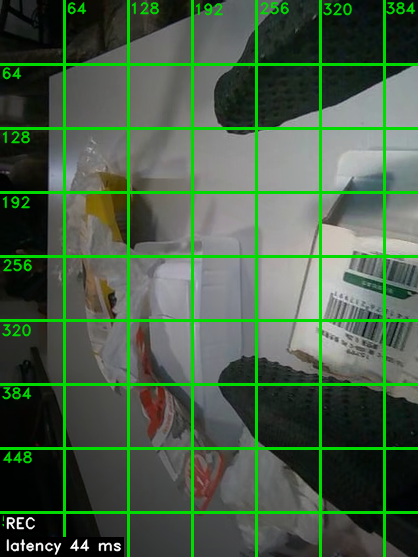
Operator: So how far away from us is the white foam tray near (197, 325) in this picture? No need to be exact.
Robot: About 9 inches
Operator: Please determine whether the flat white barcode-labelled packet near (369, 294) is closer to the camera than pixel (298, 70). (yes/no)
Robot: No
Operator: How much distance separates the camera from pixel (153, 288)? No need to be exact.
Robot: About 10 inches
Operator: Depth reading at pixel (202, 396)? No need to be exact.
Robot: About 9 inches
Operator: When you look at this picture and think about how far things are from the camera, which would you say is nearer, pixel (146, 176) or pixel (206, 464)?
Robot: Pixel (206, 464)
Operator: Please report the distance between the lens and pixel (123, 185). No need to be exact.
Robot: About 14 inches
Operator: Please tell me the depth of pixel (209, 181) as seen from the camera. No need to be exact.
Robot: About 9 inches
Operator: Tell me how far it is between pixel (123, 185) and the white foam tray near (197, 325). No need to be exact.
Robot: About 7 inches
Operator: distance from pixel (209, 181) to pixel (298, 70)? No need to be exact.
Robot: About 7 inches
